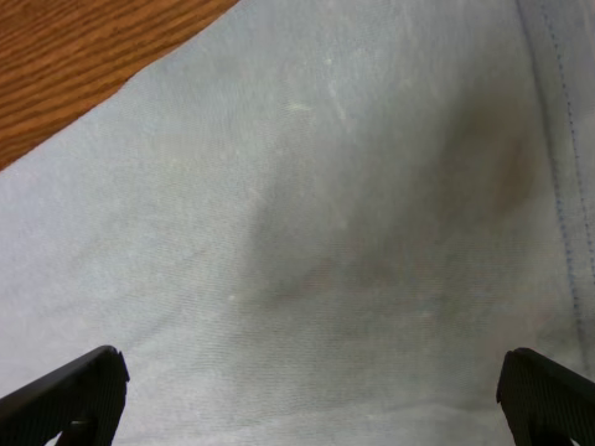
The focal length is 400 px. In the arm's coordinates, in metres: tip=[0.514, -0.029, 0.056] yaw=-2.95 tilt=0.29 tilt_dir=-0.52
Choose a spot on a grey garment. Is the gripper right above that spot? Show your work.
Grey garment: at (339, 212)
Spot straight below the gripper: (348, 278)
Gap right in the picture ≈ -0.004 m
Gap up in the picture ≈ 0.025 m
Picture right, in the arm's axes = (cos(yaw), sin(yaw)) = (cos(-2.95), sin(-2.95)) = (-0.982, -0.190)
Picture up, in the arm's axes = (-sin(yaw), cos(yaw)) = (0.190, -0.982)
Move = gap right × picture right + gap up × picture up = -0.004 × (-0.982, -0.190) + 0.025 × (0.190, -0.982) = (0.009, -0.024) m
Goal = tip + move = (0.514, -0.029) + (0.009, -0.024) = (0.523, -0.053) m
Distance to move = √(0.009² + (-0.024)²) = 0.026 m
Lined up (within 0.02 m)? 0.026 ≥ 0.02, so no
